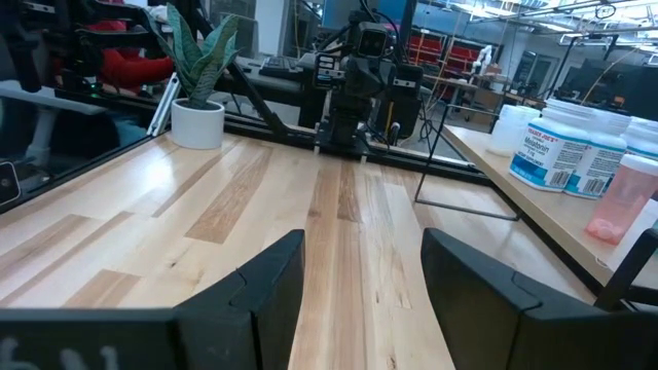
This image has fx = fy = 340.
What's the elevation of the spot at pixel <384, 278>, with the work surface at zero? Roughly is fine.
approximately 0 cm

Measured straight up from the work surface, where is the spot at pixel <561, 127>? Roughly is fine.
approximately 20 cm

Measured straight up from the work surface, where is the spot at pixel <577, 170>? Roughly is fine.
approximately 17 cm

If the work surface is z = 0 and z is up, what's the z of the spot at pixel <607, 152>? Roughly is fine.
approximately 19 cm

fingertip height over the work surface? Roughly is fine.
approximately 18 cm

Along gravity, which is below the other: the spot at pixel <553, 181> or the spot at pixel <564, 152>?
the spot at pixel <553, 181>

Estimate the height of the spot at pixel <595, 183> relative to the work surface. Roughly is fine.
approximately 16 cm

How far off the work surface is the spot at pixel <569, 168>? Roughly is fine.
approximately 17 cm

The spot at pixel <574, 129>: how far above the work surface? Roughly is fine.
approximately 20 cm

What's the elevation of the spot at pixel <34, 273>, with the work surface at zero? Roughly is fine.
approximately 0 cm

